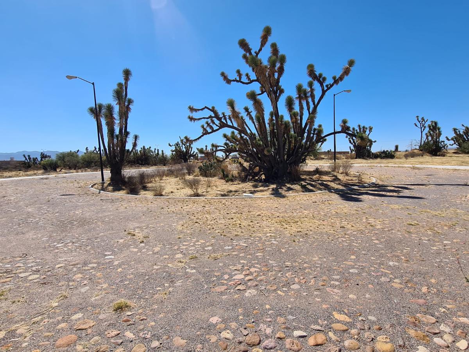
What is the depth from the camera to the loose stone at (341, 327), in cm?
233.6
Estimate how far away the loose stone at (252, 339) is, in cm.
221.7
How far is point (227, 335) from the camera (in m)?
2.28
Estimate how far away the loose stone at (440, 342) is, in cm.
211.1
